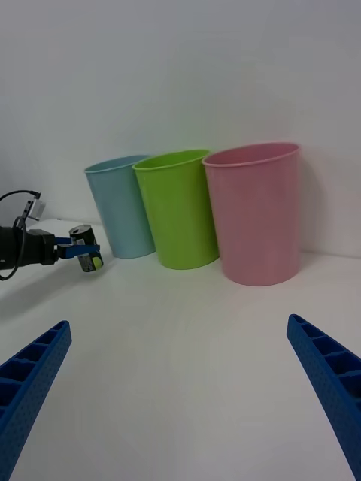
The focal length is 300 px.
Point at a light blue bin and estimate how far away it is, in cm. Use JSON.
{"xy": [116, 191], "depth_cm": 61.6}
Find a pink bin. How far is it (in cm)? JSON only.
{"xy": [255, 203], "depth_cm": 42.5}
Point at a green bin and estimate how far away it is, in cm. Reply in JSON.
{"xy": [176, 198], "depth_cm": 52.6}
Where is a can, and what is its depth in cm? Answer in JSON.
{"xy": [86, 234], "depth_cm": 64.5}
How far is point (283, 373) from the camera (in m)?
0.342
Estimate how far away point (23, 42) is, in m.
0.740
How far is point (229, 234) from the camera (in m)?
0.480
